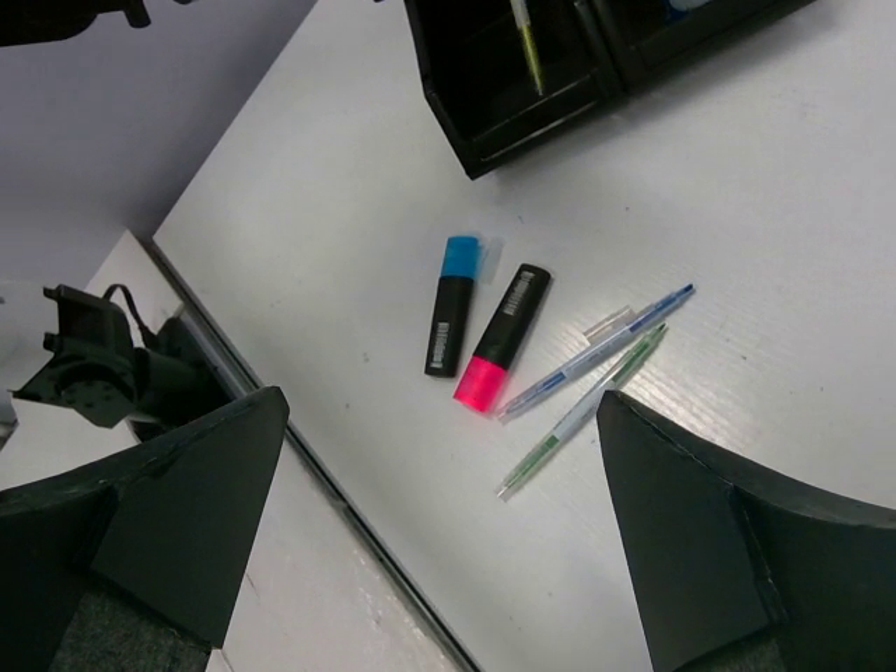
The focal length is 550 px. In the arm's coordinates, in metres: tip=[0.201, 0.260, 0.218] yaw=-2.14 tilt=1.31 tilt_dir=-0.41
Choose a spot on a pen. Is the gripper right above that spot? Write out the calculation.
Pen: pixel (630, 363)
Spot straight below the gripper: (630, 484)
Error right in the picture ~ 0.009 m
Error up in the picture ~ 0.071 m
Picture right, in the arm's axes = (cos(yaw), sin(yaw)) = (cos(-2.14), sin(-2.14)) = (-0.539, -0.842)
Picture up, in the arm's axes = (-sin(yaw), cos(yaw)) = (0.842, -0.539)
Move = error right * picture right + error up * picture up = 0.009 * (-0.539, -0.842) + 0.071 * (0.842, -0.539) = (0.055, -0.046) m
Goal = tip + move = (0.201, 0.260) + (0.055, -0.046) = (0.256, 0.214) m
Distance to move = sqrt(0.055**2 + (-0.046)**2) = 0.072 m
Lined up (within 0.02 m)? 0.072 >= 0.02, so no
